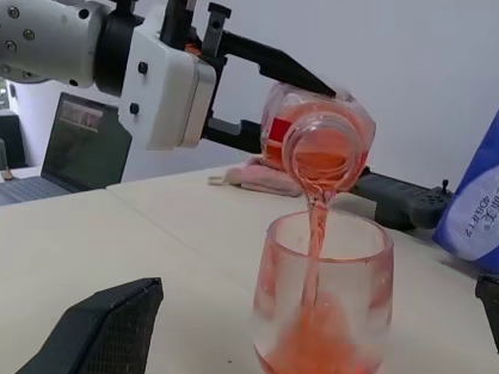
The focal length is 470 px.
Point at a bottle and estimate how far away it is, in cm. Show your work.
Position in the image: (318, 138)
Endpoints: (261, 134), (370, 146)
Size in pixels = √((370 - 261)² + (146 - 134)²) = 110 px
Real size ≈ 6.2 cm
Depth = focal length × real size / size in pixels = 470 × 6.2 / 110 = 26.5 cm
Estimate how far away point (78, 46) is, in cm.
25.9
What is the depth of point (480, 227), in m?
0.555
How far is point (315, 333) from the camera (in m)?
0.230
